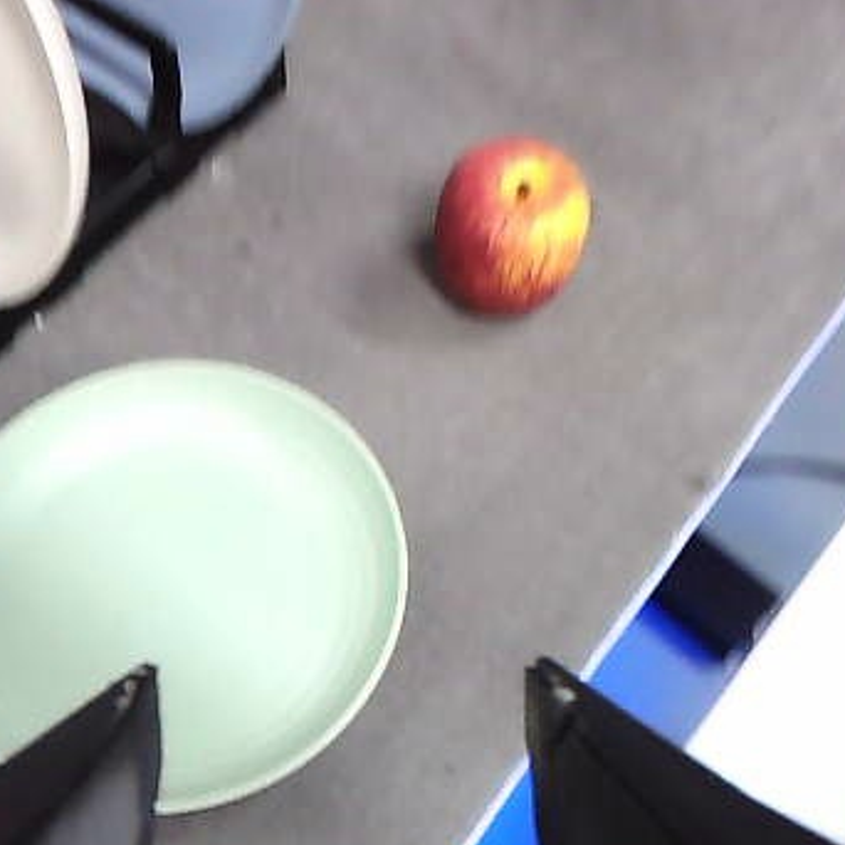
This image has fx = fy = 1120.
(1) In the image, to move the green plate seen at (191, 520) to the apple, is the direction down or up?
Solution: up
(2) with the apple stationary, does the gripper need to move left to line up with it? True or false?
Solution: false
(3) which direction does the green plate seen at (191, 520) need to be dragged to reach the apple, right or left?
Solution: right
(4) Can you tell me whether moving the gripper 200 millimetres forward would bring its fingertips beyond the green plate seen at (191, 520)? True or false?
Solution: false
